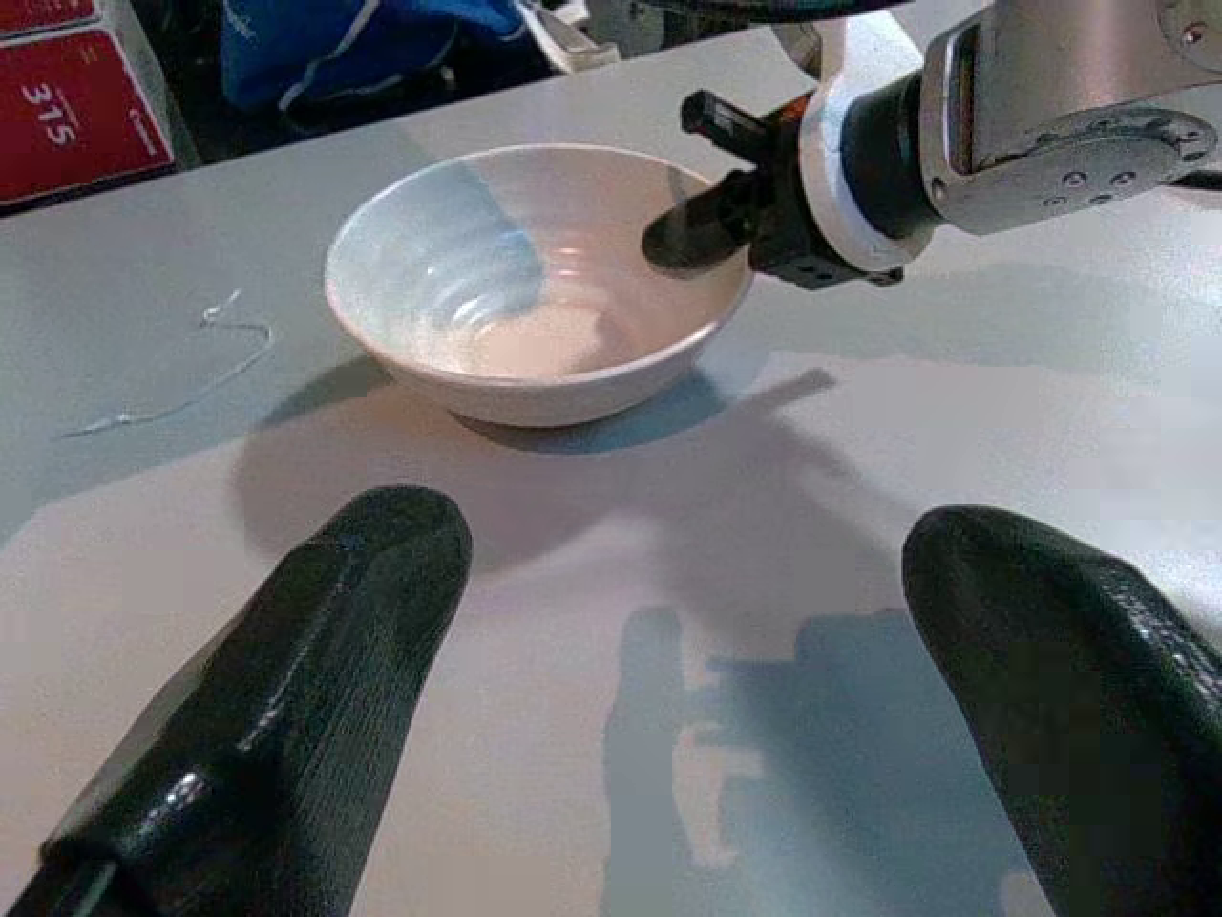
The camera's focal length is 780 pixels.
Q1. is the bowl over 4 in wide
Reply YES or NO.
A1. YES

